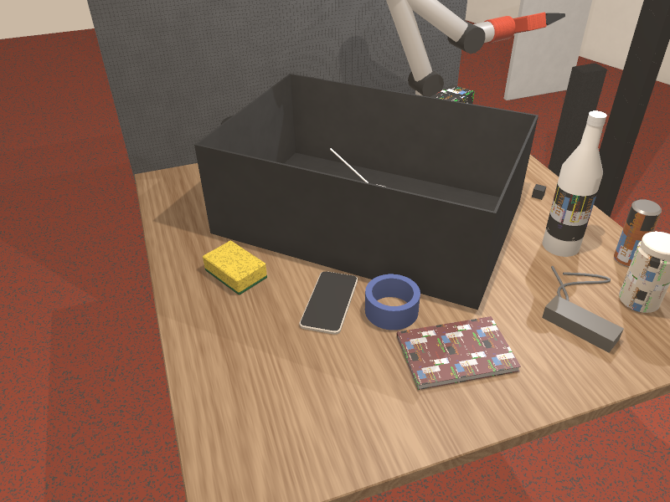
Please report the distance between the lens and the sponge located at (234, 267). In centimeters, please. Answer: approximately 115.2cm
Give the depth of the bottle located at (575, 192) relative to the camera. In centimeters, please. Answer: approximately 112.8cm
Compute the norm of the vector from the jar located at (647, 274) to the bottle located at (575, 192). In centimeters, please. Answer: approximately 20.0cm
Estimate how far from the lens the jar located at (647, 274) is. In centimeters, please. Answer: approximately 103.4cm
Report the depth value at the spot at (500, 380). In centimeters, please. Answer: approximately 97.1cm
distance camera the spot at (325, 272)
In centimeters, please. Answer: approximately 118.1cm
